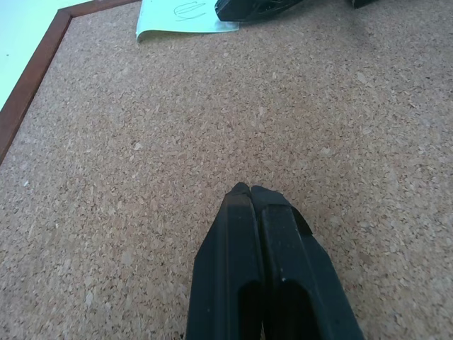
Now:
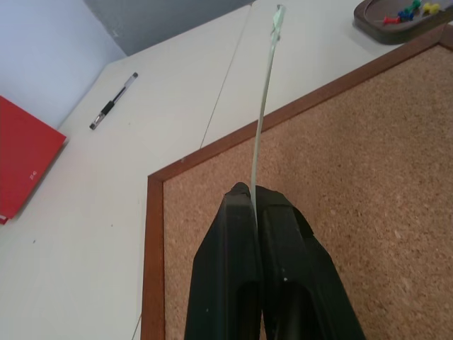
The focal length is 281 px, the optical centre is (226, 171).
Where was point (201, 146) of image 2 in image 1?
out of view
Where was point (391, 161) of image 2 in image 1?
[300, 21]
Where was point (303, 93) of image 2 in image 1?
out of view
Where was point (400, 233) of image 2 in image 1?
[277, 75]
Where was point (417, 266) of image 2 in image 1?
[278, 100]
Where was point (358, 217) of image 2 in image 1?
[247, 60]
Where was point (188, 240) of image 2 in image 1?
[75, 65]
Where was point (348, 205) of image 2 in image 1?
[243, 50]
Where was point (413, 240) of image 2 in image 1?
[286, 81]
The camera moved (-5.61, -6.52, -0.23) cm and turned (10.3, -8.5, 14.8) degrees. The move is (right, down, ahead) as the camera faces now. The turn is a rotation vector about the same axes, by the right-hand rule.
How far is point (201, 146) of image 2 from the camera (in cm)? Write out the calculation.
In image 1: out of view, so can't triangulate
Estimated depth ≈ 30.4 cm
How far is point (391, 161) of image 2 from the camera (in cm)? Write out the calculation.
In image 1: (300, 21)
Lens distortion: small
With the camera's turn undone = (300, 21) rotated by (-10.3, 8.5, -14.8) degrees = (305, 58)
Shift in y = 58 − 161 = -103 px
Pixels from centre = 58 − 171 = -113 px
Depth = (focal length × move down − pixels from centre × move ahead) / shift = (281 × (-6.52) − (-113) × (-0.23)) / (-103) = (-1832.12 − 25.99) / (-103) = -1858.11 / (-103) = 18.0 cm
